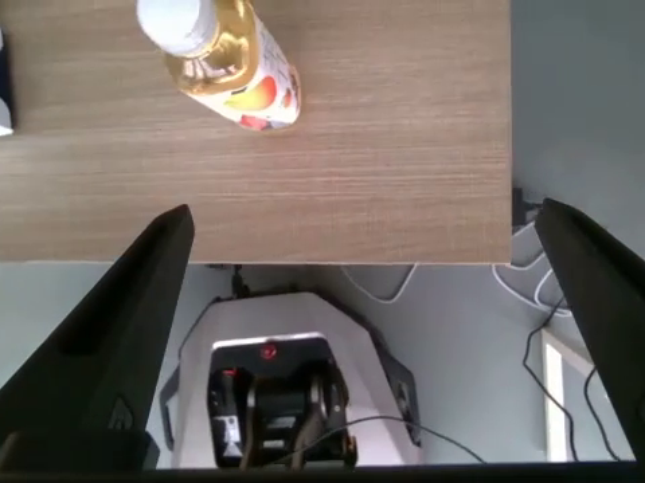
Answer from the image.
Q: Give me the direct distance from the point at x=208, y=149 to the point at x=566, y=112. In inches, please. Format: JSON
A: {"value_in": 39.0}
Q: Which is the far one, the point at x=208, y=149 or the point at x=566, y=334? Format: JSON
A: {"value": "point at x=566, y=334"}
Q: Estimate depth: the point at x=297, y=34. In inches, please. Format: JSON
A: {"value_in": 16.1}
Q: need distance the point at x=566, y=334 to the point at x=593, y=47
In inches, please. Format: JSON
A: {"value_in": 27.7}
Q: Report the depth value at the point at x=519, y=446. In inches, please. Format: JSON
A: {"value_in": 42.0}
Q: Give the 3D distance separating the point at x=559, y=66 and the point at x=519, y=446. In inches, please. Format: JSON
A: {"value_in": 37.2}
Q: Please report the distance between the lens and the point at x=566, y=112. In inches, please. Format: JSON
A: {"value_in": 42.2}
